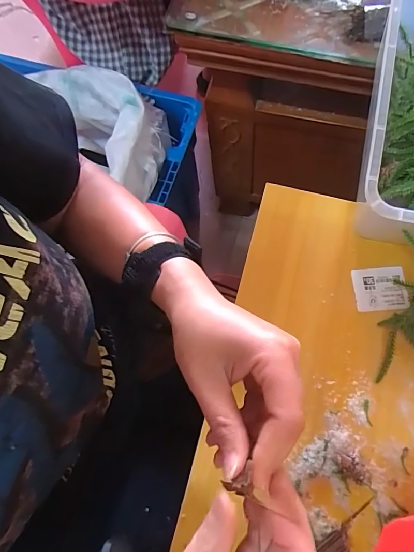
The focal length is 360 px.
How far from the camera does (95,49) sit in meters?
0.744

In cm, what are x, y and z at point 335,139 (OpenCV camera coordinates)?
(22.9, -24.1, 61.0)

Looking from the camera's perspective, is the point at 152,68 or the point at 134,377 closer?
the point at 134,377

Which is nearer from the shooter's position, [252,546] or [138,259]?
[252,546]

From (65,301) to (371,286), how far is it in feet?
1.001

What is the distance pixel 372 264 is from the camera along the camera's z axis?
386mm

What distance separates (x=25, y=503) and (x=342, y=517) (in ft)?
0.853

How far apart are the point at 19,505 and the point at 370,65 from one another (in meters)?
0.569

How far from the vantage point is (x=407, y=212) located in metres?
0.257

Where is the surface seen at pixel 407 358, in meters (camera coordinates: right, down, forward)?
(0.210, 0.086, 0.348)

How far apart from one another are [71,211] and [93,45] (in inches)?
22.82

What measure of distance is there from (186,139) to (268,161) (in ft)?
0.550

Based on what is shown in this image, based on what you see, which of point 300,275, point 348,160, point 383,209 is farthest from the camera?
point 348,160

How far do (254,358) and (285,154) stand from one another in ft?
1.898

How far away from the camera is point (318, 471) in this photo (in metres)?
0.325

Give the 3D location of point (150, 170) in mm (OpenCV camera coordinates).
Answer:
(-95, -188, 655)

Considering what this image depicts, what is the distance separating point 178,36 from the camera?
0.494 metres

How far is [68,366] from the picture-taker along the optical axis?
245 millimetres

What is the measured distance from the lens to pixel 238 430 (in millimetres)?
190

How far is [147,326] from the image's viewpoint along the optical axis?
0.435m

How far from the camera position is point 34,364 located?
22.5 centimetres

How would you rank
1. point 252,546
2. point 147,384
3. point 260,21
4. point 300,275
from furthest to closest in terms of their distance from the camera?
point 260,21 > point 147,384 > point 300,275 > point 252,546

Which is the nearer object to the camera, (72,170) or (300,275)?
(72,170)
